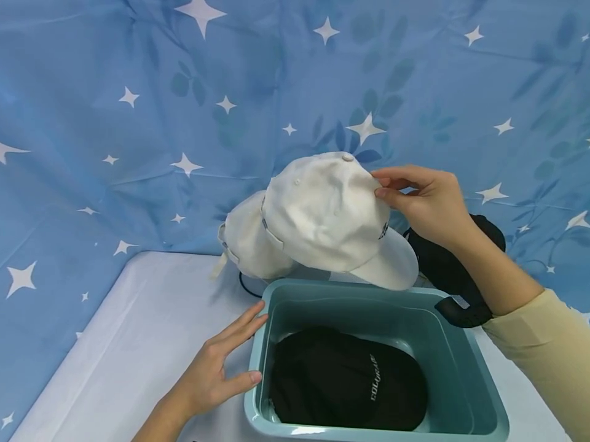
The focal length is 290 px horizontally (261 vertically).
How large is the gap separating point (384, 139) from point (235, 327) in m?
0.41

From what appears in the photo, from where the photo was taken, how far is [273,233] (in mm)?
375

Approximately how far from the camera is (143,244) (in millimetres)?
703

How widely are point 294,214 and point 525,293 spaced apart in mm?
259

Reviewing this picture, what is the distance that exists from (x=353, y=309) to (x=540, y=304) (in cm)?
31.1

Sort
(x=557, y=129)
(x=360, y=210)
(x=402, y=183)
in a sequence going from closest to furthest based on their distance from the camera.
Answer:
(x=360, y=210) → (x=402, y=183) → (x=557, y=129)

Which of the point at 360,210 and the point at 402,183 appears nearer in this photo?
the point at 360,210

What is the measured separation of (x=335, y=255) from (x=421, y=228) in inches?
4.14

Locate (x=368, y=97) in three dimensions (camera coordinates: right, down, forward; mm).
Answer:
(110, -207, 430)

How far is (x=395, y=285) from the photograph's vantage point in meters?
0.39

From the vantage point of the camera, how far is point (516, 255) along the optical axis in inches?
27.53

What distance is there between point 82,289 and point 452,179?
2.163 feet

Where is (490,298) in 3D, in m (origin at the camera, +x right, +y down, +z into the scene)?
(0.209, 0.092, 0.301)

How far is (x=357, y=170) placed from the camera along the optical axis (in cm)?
34.5

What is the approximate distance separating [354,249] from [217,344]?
22.5 cm

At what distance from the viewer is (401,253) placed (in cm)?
43.8

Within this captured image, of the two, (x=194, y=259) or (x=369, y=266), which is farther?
(x=194, y=259)

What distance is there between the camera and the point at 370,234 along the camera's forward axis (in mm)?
378

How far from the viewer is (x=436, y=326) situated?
492mm

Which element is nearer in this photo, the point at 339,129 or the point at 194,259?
the point at 339,129

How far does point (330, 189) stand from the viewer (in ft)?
1.15

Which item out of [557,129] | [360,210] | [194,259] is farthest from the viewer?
[194,259]

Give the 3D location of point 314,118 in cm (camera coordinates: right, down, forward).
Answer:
(3.3, -18.6, 47.0)
